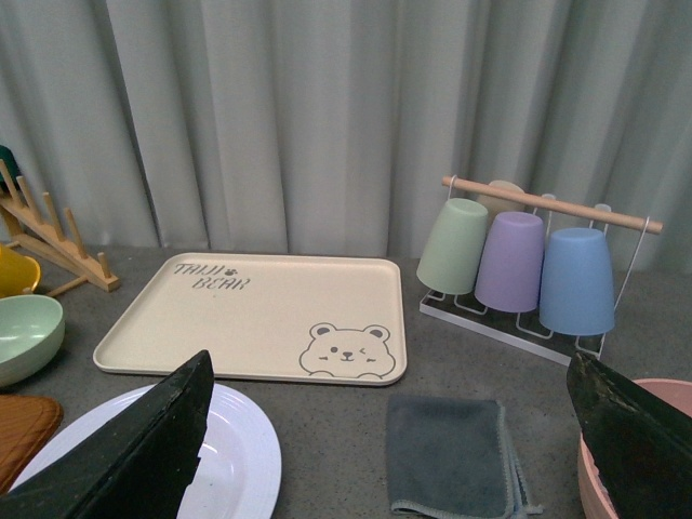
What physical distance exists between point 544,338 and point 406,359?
0.191 metres

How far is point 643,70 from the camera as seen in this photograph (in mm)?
621

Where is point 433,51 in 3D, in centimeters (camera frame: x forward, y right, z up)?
(61.3, 12.3, 30.6)

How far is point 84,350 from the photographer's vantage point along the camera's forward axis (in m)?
0.548

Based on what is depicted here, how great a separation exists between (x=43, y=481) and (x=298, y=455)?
387 millimetres

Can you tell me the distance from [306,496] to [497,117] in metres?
0.593

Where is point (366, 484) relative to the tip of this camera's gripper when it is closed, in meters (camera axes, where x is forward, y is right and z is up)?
(0.290, 0.010, -0.178)

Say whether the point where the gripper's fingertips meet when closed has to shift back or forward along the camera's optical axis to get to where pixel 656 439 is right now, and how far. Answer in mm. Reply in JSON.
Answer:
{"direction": "back", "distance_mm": 26}

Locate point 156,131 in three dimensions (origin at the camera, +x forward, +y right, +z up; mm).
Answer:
(656, -292, 205)

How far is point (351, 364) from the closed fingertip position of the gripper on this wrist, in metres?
0.435

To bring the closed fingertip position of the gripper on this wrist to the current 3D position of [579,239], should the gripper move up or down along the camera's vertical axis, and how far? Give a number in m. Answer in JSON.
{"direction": "up", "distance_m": 0.050}

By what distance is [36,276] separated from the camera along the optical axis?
2.000 ft

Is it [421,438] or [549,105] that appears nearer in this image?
[421,438]

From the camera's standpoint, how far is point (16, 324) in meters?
0.543

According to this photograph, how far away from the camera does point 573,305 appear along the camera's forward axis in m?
0.478

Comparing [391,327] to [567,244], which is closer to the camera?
[567,244]

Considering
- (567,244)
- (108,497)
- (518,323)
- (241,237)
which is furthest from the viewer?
(241,237)

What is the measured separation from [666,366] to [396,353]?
33.7 centimetres

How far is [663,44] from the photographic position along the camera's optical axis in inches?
23.96

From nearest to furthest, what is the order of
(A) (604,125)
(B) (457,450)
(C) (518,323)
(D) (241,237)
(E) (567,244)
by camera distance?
(B) (457,450)
(E) (567,244)
(C) (518,323)
(A) (604,125)
(D) (241,237)

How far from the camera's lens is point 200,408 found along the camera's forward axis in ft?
0.303

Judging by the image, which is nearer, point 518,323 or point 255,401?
point 255,401

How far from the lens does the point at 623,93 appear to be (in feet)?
2.016

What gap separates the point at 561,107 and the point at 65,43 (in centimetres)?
74.1

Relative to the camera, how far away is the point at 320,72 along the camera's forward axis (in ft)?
2.018

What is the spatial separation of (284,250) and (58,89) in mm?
416

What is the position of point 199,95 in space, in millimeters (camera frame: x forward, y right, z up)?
(657, -226, 259)
